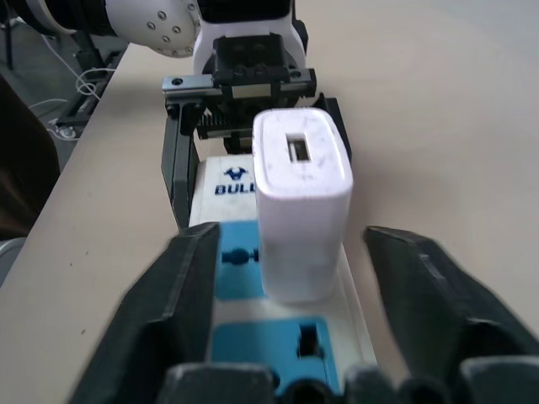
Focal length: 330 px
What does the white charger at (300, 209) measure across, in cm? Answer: 2.3 cm
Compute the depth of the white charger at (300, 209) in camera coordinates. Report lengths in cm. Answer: 8.2 cm
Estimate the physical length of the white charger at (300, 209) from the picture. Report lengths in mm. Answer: 61 mm
